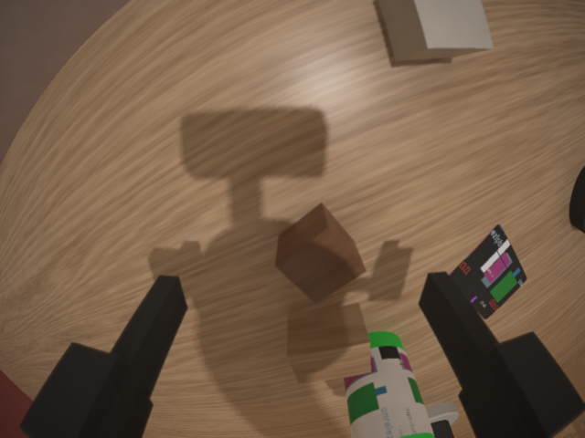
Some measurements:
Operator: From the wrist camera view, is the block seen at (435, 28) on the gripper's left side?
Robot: nope
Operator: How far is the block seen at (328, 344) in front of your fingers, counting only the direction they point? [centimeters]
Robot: Along the gripper's pointing direction, the block seen at (328, 344) lies ahead of the fingertips by 1.8 cm.
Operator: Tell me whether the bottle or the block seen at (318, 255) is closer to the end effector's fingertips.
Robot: Of the bottle and the block seen at (318, 255), the one with less distance to the fingertips is the block.
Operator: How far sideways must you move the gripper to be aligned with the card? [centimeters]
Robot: Measured left/right from the fingertips, the card sits 14.5 cm to the right.
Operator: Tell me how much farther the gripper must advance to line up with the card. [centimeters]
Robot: The forward offset of the card from the gripper's fingertips along the approach axis is 4.6 cm.
